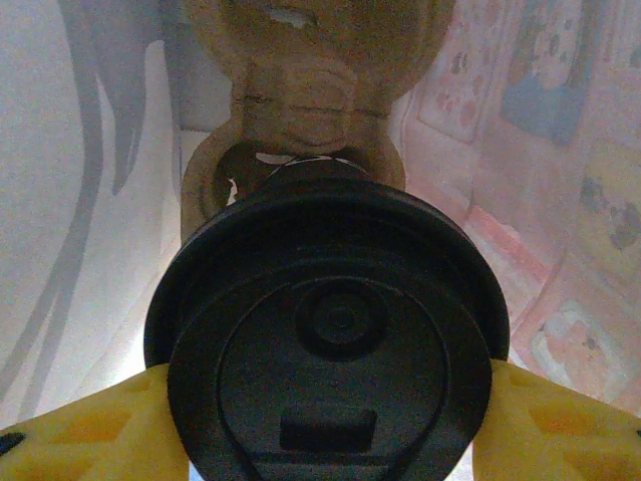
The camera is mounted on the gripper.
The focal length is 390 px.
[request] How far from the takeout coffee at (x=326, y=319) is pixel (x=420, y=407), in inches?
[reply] 1.1 in
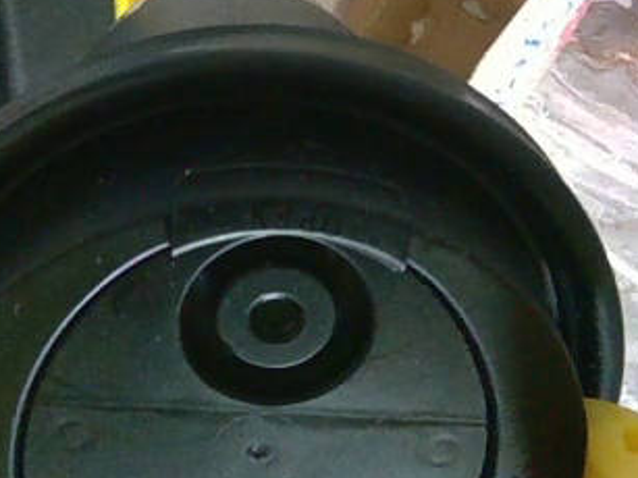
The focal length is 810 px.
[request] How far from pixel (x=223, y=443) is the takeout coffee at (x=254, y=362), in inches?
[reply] 0.4 in
